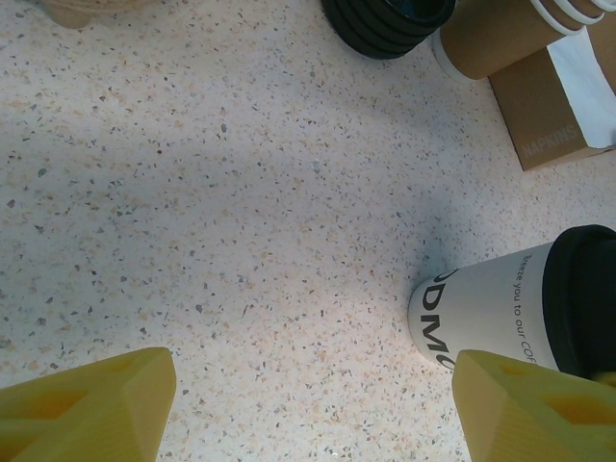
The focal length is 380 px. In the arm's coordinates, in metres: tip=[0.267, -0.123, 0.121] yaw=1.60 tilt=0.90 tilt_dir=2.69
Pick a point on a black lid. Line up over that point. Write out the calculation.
Black lid: at (578, 295)
Where the gripper would land: (200, 355)
Gap right in the picture ≈ 0.129 m
Gap up in the picture ≈ 0.025 m
Picture right, in the arm's axes = (cos(yaw), sin(yaw)) = (cos(1.60), sin(1.60)) = (-0.029, 1.000)
Picture up, in the arm's axes = (-sin(yaw), cos(yaw)) = (-1.000, -0.029)
Move = gap right · picture right + gap up · picture up = 0.129 · (-0.029, 1.000) + 0.025 · (-1.000, -0.029) = (-0.029, 0.128) m
Goal = tip + move = (0.267, -0.123) + (-0.029, 0.128) = (0.238, 0.005) m
Distance to move = √((-0.029)² + 0.128²) = 0.131 m
Lined up to begin with (within 0.02 m)? 0.131 ≥ 0.02, so no
